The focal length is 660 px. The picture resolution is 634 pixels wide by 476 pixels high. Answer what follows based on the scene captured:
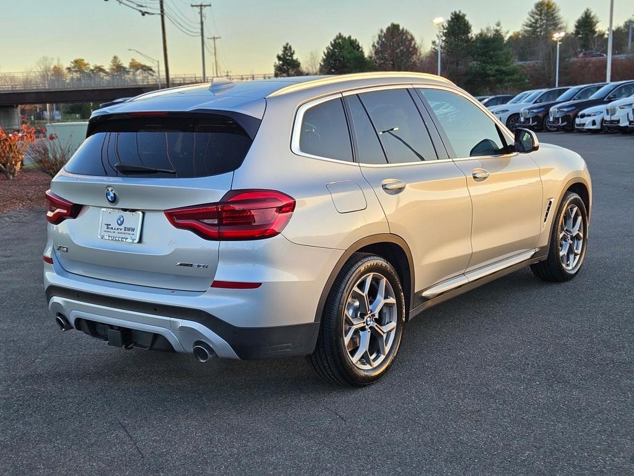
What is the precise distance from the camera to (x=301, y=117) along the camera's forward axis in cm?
370

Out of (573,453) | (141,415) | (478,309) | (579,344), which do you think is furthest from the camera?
(478,309)

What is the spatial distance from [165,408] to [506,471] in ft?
6.18

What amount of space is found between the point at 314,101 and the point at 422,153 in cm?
93

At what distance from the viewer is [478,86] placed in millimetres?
73250

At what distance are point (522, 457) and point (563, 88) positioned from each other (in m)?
29.2

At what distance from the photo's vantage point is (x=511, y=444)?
318 centimetres

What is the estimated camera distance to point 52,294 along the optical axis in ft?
12.9

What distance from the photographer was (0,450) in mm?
3303

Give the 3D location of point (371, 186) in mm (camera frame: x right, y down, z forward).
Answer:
(315, -297, 3840)

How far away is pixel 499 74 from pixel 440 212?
232ft

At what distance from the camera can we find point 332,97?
3945mm

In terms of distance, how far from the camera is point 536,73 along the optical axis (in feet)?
236

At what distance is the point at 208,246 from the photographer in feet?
10.8

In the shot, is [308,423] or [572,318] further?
[572,318]

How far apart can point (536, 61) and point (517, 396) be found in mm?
79742

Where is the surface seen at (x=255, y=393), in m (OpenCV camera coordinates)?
(-0.36, 0.92, 3.89)

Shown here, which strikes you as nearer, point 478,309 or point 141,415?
point 141,415

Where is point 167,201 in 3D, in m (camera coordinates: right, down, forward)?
(-0.77, -0.19, 3.38)

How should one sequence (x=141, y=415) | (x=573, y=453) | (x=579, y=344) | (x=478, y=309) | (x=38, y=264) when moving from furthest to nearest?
(x=38, y=264)
(x=478, y=309)
(x=579, y=344)
(x=141, y=415)
(x=573, y=453)

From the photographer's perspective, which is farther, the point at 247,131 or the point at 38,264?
the point at 38,264

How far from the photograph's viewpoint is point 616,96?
24406 millimetres

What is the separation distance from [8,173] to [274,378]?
43.6 ft
